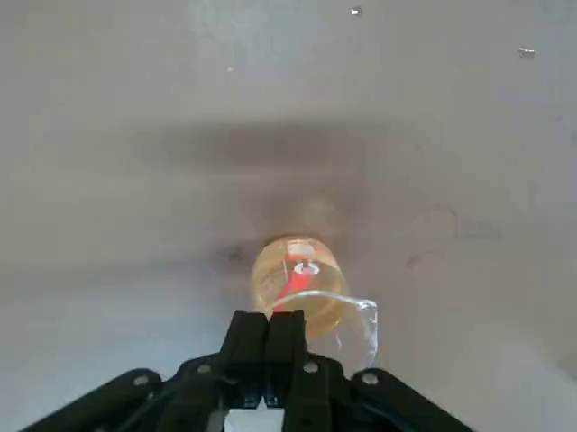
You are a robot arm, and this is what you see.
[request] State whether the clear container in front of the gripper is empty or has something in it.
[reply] It has amber liquid in it
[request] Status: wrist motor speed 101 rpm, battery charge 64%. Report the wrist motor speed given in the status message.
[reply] 101 rpm
[request] camera distance: point (256, 365) less than the orange-amber solution at (290, 282)? Format: JSON
[reply] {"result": true}
[request] Does point (559, 265) sit beyond the 0.14 meters mark from the camera? Format: JSON
[reply] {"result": true}
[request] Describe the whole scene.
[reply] A black gripper reaches in from the bottom of the view toward a clear container with red markings and amber liquid. The container is on a dull grey, metallic-looking surface with smudges and a blurry brownish reflection. A couple of tiny shiny bits are near the top of the view.
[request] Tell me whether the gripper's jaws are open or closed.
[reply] Closed, or nearly so
